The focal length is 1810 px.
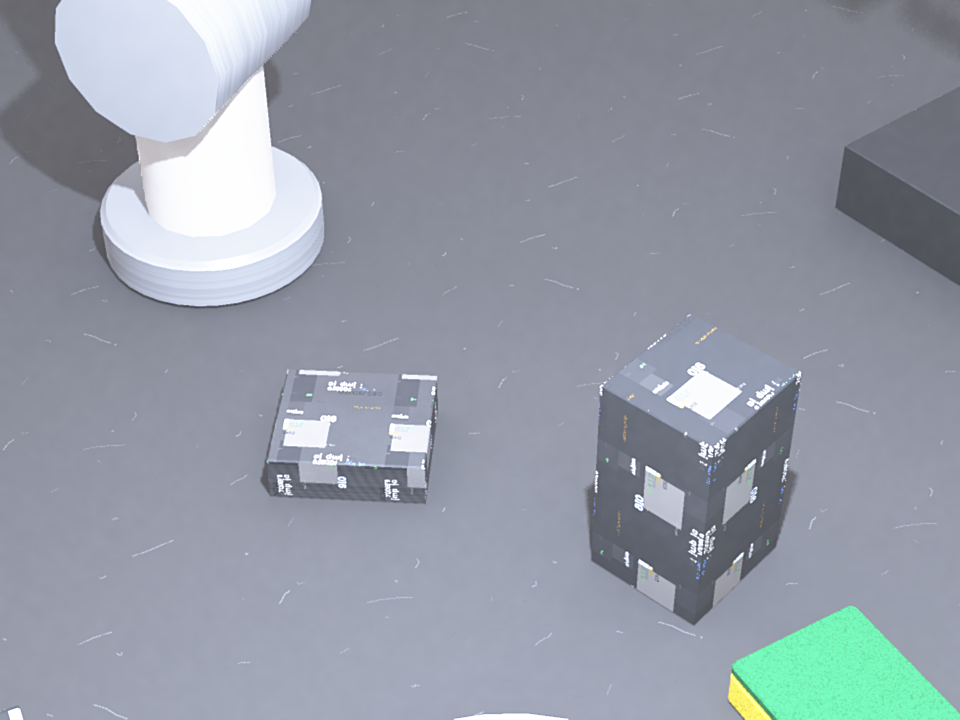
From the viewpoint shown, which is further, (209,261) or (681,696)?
(209,261)

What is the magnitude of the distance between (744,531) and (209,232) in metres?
0.389

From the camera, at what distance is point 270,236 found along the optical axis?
3.602 ft

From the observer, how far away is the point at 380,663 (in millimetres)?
894

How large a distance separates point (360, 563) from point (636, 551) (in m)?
0.145

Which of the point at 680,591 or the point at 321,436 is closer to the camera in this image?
the point at 680,591

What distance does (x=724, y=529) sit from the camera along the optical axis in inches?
34.78

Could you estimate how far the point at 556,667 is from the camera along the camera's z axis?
2.923ft

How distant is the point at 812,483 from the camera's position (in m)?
0.986

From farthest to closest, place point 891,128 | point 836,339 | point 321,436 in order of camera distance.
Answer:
point 891,128 → point 836,339 → point 321,436

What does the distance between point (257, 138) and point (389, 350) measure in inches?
5.87

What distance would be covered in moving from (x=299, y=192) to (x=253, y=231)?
0.155 ft

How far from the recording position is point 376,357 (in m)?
1.067

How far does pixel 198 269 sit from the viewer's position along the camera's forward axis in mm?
1079

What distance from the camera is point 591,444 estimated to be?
1010mm

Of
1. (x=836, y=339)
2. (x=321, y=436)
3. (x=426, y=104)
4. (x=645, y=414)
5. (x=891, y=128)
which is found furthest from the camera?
(x=426, y=104)

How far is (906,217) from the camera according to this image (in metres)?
1.125

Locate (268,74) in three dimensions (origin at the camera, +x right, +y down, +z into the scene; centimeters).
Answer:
(-15.2, -20.5, 130.0)

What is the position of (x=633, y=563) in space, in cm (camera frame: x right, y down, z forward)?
(7.8, 10.3, 91.9)

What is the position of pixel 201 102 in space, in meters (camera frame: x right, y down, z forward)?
(-0.154, -0.143, 1.002)

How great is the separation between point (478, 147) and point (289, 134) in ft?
0.429

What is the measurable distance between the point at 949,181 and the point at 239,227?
0.436 m
